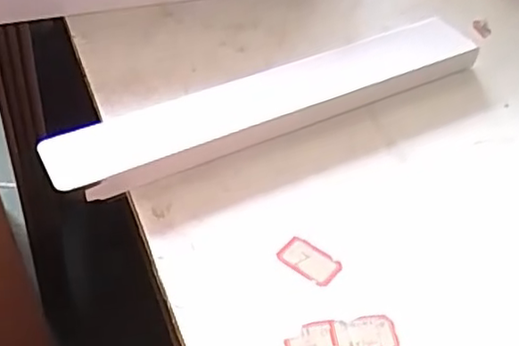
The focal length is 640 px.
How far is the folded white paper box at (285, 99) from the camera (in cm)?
46.6
